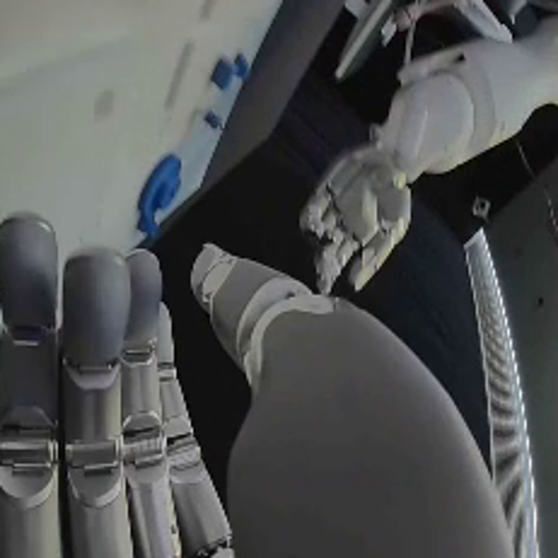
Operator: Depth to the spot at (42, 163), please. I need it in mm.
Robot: 149 millimeters
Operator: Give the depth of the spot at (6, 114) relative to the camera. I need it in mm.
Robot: 109 millimeters
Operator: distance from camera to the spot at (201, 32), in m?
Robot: 0.229 meters
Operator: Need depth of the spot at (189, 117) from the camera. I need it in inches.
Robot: 12.1 inches
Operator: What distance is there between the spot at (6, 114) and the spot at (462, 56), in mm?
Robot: 445 millimeters
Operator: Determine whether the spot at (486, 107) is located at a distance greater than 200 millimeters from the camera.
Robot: yes
